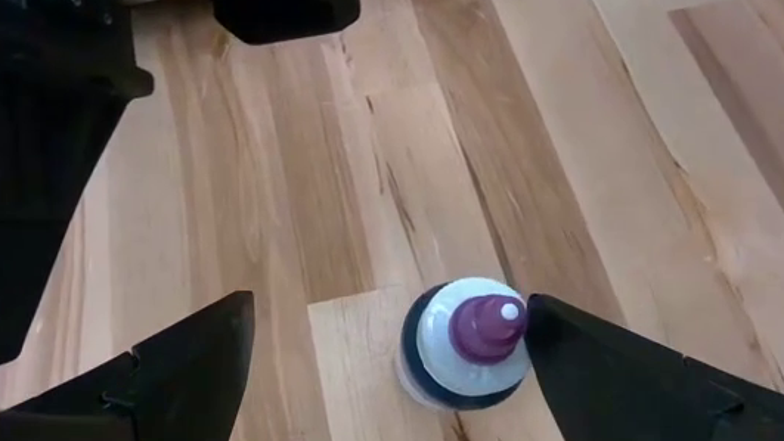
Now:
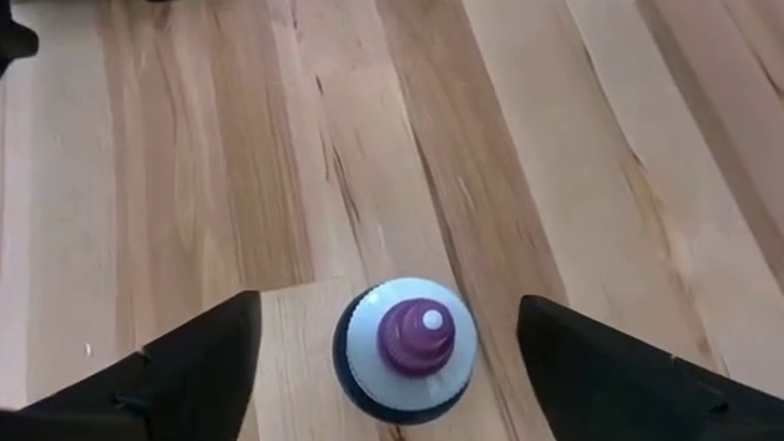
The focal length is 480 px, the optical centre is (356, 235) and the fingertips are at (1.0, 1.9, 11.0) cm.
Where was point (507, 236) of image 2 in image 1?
[555, 241]
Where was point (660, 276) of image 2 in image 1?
[708, 278]
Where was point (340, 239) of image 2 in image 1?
[396, 249]
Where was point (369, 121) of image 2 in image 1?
[418, 137]
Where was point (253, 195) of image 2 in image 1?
[313, 210]
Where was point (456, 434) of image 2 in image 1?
[515, 430]
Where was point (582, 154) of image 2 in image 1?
[624, 162]
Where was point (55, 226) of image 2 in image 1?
[132, 245]
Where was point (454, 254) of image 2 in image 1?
[505, 260]
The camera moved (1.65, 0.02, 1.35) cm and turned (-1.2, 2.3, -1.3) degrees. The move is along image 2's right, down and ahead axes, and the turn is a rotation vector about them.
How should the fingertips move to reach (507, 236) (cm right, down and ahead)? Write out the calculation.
In image 1: (555, 241)
Lens distortion: small
With the camera's turn undone = (555, 241) rotated by (1.2, -2.3, 1.3) degrees = (533, 235)
Disparity in x = 533 - 507 = 26 px
Pixels from centre = 533 - 356 = 177 px
Depth = (focal length * move right - pixels from centre * move ahead) / disparity = (480 * 1.65 - 177 * 1.35) / 26 = (792 - 238.95) / 26 = 553.05 / 26 = 21.3 cm
Right of the camera = (x - centre x) * depth / focal length = (507 - 356) * 21.3 / 480 = 6.7 cm
Down from the camera = (y - centre y) * depth / focal length = (236 - 235) * 21.3 / 480 = 0.0 cm
Offset = (right, down, depth) - fingertips = (6.7, 0.0, 21.3) - (1.0, 1.9, 11.0) = (5.7, -1.9, 10.3) cm
Between the fingers? no
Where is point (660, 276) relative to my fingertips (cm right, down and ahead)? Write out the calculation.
In image 1: (708, 278)
Lens distortion: small
With the camera's turn undone = (708, 278) rotated by (1.2, -2.3, 1.3) degrees = (678, 274)
Disparity in x = 678 - 660 = 18 px
Pixels from centre = 678 - 356 = 322 px
Depth = (focal length * move right - pixels from centre * move ahead) / disparity = (480 * 1.65 - 322 * 1.35) / 18 = (792 - 434.7) / 18 = 357.3 / 18 = 19.9 cm
Right of the camera: about 12.8 cm
Down from the camera: about 1.7 cm
Offset = (right, down, depth) - fingertips = (12.8, 1.7, 19.9) - (1.0, 1.9, 11.0) = (11.8, -0.2, 8.9) cm
Between the fingers? no
